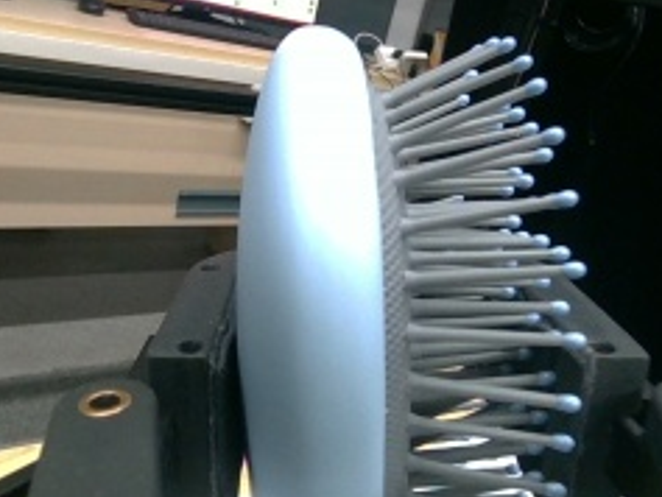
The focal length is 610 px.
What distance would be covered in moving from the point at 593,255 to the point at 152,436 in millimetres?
1435

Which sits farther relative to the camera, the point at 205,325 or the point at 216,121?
the point at 216,121

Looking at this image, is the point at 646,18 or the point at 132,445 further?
the point at 646,18

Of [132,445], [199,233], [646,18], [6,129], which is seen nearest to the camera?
[132,445]

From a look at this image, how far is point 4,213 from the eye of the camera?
121.7cm

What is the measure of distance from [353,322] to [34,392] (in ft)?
4.567

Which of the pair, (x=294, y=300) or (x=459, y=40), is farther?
(x=459, y=40)

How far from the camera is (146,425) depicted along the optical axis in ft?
0.215

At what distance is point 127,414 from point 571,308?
0.062m

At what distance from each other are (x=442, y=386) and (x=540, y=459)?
16 mm

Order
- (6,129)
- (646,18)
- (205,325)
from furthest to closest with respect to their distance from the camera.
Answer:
(646,18), (6,129), (205,325)

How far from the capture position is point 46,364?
4.397 ft

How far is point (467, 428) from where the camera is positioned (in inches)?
3.15

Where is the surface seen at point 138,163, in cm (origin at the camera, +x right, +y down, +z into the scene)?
(-41.9, -18.4, 130.7)

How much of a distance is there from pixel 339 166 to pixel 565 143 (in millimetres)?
1464

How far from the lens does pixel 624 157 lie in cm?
129.9

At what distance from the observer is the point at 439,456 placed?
81 mm

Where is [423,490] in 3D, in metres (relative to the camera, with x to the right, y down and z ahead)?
(0.012, 0.032, 0.080)

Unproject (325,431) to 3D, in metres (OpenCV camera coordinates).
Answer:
(-0.001, 0.021, 0.068)

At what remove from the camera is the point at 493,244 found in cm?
9.0

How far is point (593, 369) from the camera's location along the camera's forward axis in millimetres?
78

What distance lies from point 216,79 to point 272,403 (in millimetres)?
1273

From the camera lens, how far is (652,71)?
4.058 feet
